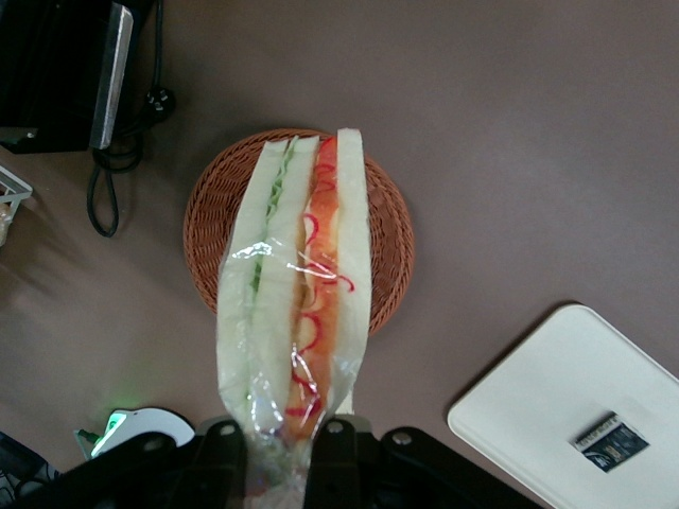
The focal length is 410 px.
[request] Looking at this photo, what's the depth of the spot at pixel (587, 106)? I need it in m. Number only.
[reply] 0.477
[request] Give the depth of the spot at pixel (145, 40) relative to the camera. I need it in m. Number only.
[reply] 0.515
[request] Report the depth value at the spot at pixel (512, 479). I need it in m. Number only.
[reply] 0.640
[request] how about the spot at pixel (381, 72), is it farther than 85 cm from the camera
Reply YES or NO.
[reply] NO
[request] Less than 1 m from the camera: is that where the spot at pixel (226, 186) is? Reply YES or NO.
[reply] YES
